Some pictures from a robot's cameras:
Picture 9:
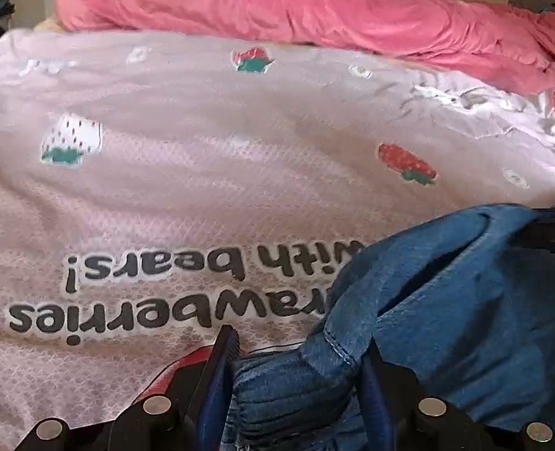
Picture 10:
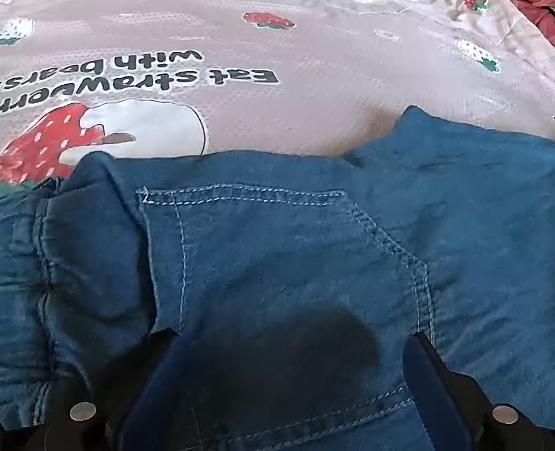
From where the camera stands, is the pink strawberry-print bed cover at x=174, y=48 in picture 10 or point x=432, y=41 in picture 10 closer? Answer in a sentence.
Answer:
Of the pink strawberry-print bed cover at x=174, y=48 in picture 10 and point x=432, y=41 in picture 10, the shallower in depth is the pink strawberry-print bed cover at x=174, y=48 in picture 10.
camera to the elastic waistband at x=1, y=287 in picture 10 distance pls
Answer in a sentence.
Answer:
Along the camera's viewing axis, the elastic waistband at x=1, y=287 in picture 10 is 91 mm out.
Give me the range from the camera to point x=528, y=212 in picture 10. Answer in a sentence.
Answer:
Point x=528, y=212 in picture 10 sits 195 mm from the camera.
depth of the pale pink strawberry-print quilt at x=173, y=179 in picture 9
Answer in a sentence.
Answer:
Looking through the camera, the pale pink strawberry-print quilt at x=173, y=179 in picture 9 is about 249 mm away.
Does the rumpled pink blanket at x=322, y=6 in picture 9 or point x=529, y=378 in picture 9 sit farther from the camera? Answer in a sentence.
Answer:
Comparing the rumpled pink blanket at x=322, y=6 in picture 9 with point x=529, y=378 in picture 9, the object at greater depth is the rumpled pink blanket at x=322, y=6 in picture 9.
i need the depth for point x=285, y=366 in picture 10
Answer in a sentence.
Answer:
Seen from the camera, point x=285, y=366 in picture 10 lies at a depth of 114 mm.
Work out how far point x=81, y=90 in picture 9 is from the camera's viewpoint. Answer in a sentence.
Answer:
Measured from the camera, point x=81, y=90 in picture 9 is 345 mm away.
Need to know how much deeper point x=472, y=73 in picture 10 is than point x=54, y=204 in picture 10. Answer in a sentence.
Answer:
Measured from the camera, point x=472, y=73 in picture 10 sits behind point x=54, y=204 in picture 10 by 266 mm.
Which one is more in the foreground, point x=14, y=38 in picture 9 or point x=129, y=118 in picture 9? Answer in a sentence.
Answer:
Measured from the camera, the closer of point x=14, y=38 in picture 9 and point x=129, y=118 in picture 9 is point x=129, y=118 in picture 9.
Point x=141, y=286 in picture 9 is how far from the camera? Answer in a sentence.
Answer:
Point x=141, y=286 in picture 9 is at a depth of 184 mm.
